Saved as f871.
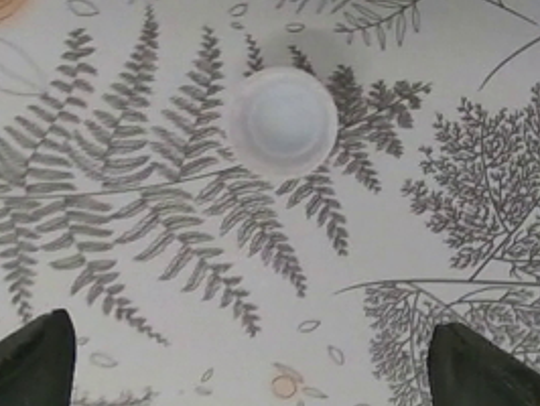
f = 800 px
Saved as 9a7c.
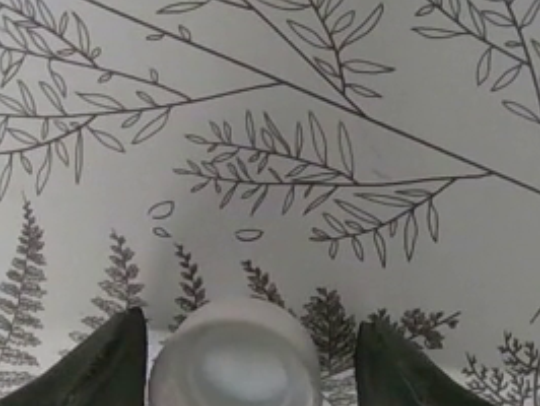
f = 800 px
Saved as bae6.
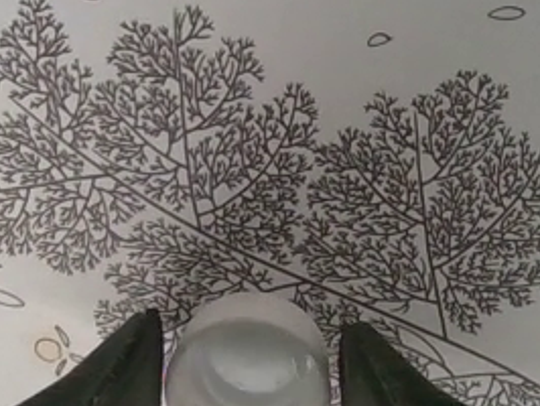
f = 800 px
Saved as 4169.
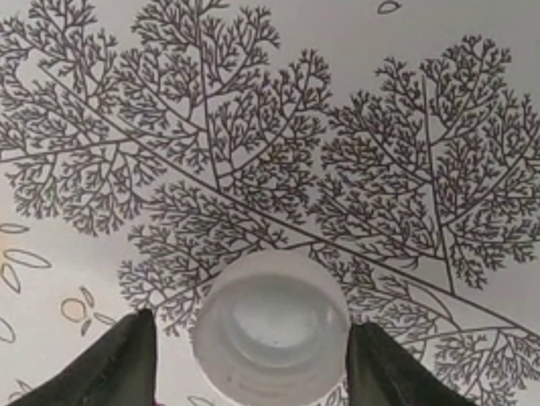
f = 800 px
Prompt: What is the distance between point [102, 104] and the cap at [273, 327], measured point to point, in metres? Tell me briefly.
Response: Best guess: 0.055 m.

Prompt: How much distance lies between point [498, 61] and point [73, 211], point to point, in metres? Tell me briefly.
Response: Somewhere around 0.088 m.

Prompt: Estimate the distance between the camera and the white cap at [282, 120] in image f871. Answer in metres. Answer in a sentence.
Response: It's roughly 0.224 m from the lens.

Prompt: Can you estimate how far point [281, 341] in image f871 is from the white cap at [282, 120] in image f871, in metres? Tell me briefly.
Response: Close to 0.069 m.

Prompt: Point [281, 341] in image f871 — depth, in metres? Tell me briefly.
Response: Close to 0.244 m.

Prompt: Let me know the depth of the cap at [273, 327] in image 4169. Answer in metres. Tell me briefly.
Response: 0.158 m from the camera.

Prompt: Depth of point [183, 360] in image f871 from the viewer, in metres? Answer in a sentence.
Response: The depth is 0.250 m.

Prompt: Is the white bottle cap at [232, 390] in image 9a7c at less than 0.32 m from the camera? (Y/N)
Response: Y

